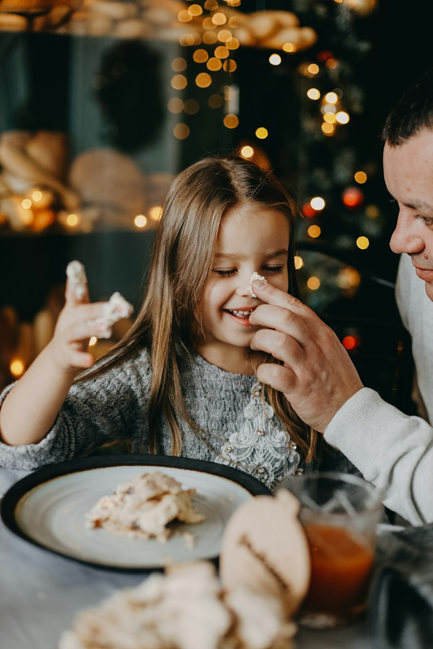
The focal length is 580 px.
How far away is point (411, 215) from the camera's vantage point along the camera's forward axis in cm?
112

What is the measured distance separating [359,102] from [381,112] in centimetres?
16

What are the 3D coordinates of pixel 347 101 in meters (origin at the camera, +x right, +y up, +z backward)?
(0.71, 1.21, -3.13)

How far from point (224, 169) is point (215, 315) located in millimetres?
362

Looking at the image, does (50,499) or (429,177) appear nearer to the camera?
(50,499)

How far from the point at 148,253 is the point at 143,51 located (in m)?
0.94

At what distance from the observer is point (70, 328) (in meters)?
0.81

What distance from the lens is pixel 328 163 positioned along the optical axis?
11.1ft

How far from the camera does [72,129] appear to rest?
2.58m

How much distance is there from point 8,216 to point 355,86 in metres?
1.96

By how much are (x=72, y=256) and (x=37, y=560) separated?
2.14 m

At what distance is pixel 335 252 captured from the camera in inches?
68.0

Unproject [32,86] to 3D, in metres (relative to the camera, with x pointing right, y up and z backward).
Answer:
(-0.78, 1.00, -2.44)

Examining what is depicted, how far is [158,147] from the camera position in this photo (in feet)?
9.44

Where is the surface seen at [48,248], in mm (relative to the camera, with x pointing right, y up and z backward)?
(-759, 346, -2617)

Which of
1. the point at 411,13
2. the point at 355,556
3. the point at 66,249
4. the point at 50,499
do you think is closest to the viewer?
the point at 355,556

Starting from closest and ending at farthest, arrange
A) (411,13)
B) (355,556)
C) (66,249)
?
(355,556)
(66,249)
(411,13)

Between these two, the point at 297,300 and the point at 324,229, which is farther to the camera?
the point at 324,229

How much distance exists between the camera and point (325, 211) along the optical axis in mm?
3283

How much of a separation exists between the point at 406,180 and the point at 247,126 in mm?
2260

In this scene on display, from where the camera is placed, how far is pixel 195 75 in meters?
2.92

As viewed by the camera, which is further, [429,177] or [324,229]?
[324,229]

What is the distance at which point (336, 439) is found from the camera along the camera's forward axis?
93 centimetres
